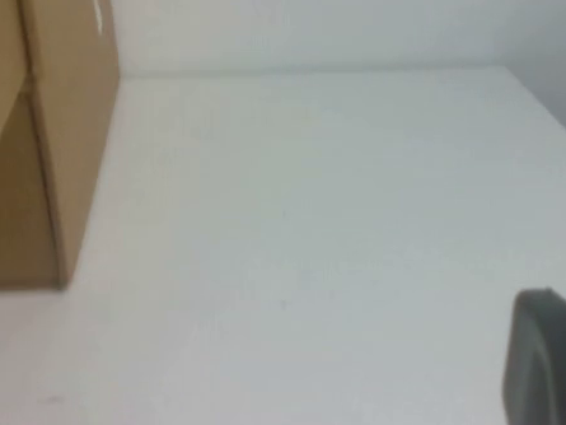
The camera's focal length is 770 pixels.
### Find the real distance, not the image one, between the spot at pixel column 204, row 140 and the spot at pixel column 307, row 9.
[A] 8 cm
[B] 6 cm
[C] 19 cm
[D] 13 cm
[C]

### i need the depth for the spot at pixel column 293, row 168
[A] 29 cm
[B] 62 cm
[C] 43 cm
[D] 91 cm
[B]

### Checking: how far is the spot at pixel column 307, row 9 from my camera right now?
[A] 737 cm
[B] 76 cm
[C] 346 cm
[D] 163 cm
[B]

